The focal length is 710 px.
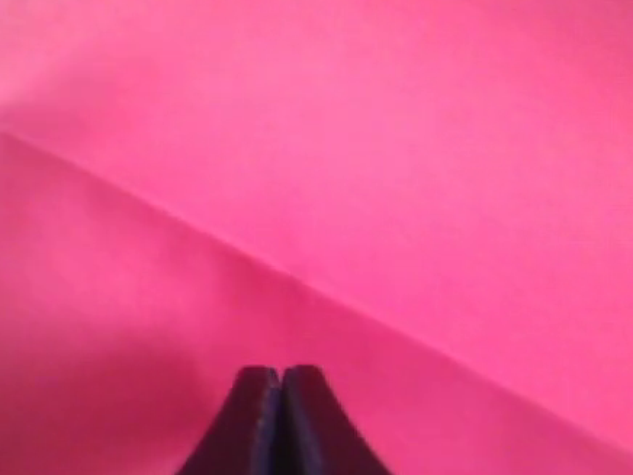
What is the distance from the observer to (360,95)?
0.136 meters

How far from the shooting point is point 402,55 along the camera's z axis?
135mm

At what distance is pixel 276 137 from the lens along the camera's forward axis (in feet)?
0.447

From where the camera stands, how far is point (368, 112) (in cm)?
13.6

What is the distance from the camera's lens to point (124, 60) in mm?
137

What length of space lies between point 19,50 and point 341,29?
2.48 inches

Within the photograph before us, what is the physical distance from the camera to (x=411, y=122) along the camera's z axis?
135 millimetres

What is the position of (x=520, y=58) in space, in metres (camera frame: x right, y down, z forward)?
(0.037, -0.033, 0.133)

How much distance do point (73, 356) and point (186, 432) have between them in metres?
0.024

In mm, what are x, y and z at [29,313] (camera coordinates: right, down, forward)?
(-52, 14, 127)

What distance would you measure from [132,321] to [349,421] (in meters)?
0.050

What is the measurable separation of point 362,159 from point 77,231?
2.16 inches

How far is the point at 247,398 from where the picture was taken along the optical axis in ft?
0.335

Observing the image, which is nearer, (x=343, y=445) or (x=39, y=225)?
(x=343, y=445)

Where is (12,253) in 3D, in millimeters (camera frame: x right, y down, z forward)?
(-56, 3, 129)

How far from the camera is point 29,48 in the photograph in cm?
13.7

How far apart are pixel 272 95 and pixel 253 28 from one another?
0.013 meters

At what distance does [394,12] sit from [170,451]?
89 millimetres

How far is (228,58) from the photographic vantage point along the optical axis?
13.7 centimetres

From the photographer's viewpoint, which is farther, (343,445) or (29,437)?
(29,437)

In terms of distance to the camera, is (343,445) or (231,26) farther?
(231,26)
